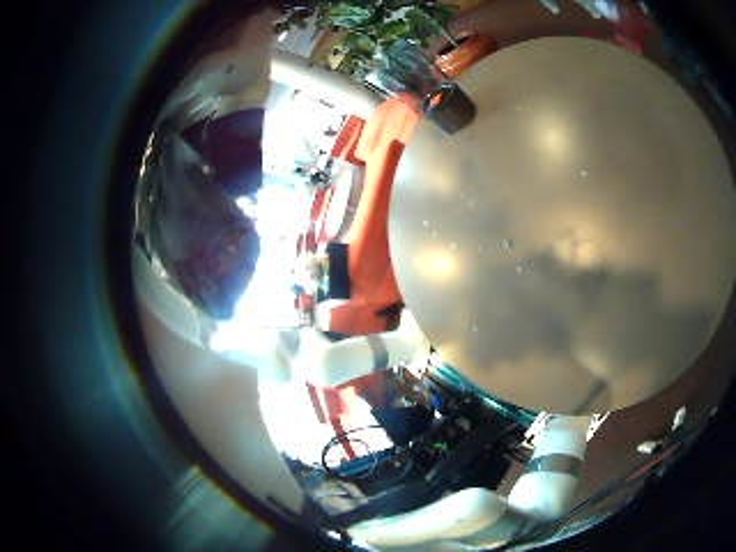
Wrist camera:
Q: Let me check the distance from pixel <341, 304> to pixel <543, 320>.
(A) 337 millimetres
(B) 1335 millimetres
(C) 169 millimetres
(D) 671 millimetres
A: B
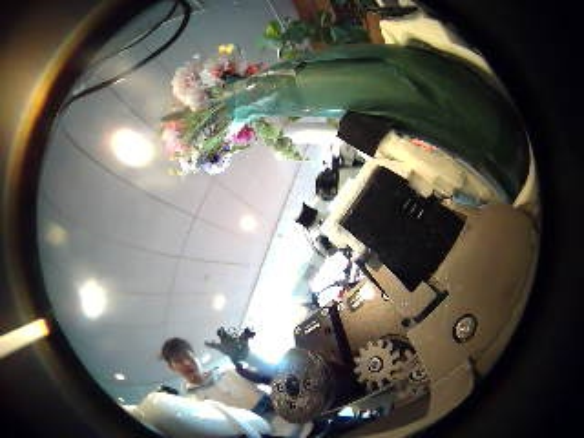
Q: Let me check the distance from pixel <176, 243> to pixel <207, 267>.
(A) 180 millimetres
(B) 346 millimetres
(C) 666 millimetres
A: C
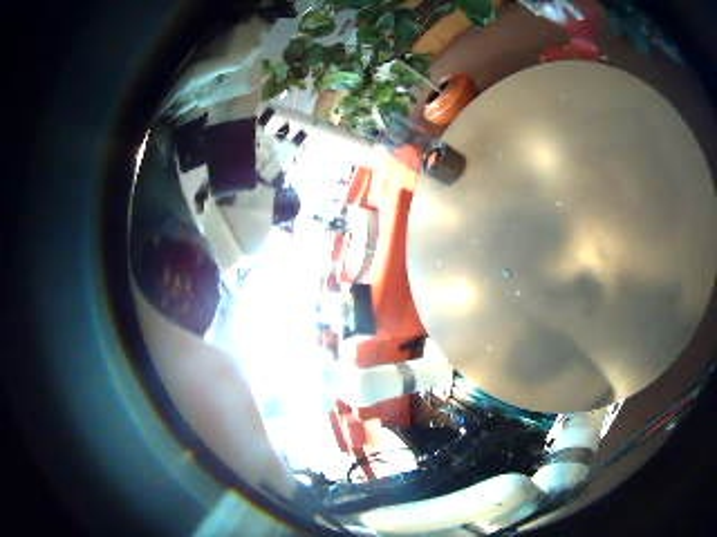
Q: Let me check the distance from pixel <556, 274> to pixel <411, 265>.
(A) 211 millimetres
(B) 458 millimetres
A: B
